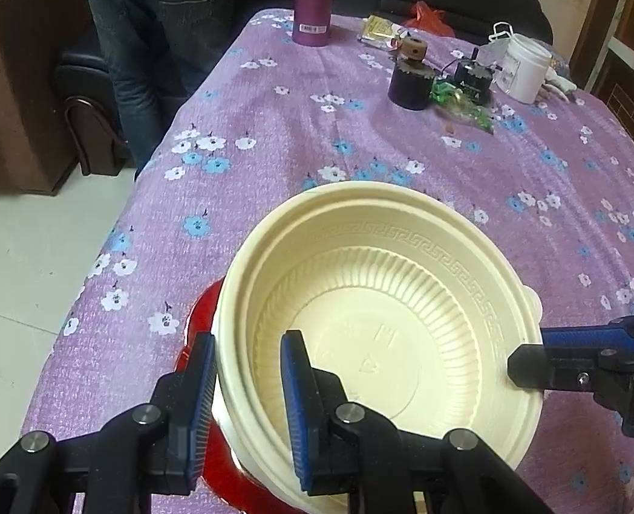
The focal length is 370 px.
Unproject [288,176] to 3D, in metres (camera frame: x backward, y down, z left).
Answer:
(-0.343, -0.075, 0.025)

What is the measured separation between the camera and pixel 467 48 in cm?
64.9

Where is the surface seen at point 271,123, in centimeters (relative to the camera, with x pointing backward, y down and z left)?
(-38.9, -14.7, 4.7)

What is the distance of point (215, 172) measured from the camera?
335 mm

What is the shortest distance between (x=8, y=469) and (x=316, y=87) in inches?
20.08

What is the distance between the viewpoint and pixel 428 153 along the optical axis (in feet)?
1.359

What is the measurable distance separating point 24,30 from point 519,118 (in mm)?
1354

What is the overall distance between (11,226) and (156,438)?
5.183 ft

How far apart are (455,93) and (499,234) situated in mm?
241

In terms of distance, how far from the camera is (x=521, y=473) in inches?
8.56

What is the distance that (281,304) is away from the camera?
0.161 meters

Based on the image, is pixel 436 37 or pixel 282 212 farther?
pixel 436 37

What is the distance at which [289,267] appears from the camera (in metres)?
0.161

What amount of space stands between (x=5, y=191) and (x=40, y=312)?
71.8cm

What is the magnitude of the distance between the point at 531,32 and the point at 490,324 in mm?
1786

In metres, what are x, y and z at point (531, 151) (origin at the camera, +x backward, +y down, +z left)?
(-0.445, -0.140, -0.308)

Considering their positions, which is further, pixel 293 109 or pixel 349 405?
pixel 293 109

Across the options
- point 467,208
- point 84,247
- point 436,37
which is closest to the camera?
point 467,208

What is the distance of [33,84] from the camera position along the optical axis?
892 millimetres

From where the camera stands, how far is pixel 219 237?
29.6 cm

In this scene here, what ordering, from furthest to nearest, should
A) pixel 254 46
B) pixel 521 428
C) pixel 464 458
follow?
pixel 254 46 → pixel 521 428 → pixel 464 458

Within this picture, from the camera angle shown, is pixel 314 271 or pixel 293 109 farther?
pixel 293 109

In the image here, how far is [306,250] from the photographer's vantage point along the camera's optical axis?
16.6 cm
